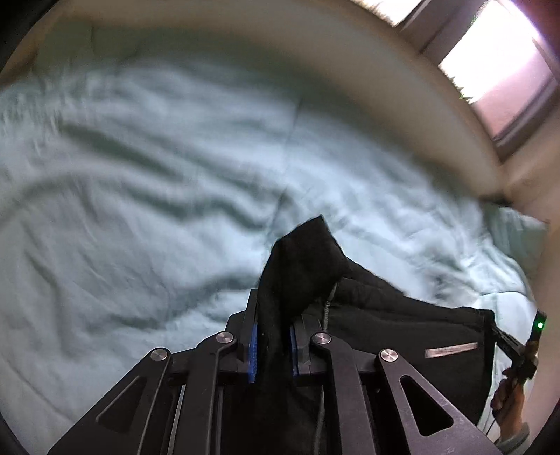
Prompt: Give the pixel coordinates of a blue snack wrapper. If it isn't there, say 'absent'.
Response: absent

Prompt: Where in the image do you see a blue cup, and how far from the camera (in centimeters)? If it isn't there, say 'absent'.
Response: absent

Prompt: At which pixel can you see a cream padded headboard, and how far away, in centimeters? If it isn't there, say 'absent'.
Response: (368,81), 36 cm

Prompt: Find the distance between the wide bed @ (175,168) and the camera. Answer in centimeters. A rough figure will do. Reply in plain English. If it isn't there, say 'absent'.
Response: 18 cm or so.

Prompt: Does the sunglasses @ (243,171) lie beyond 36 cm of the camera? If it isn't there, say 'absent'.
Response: absent

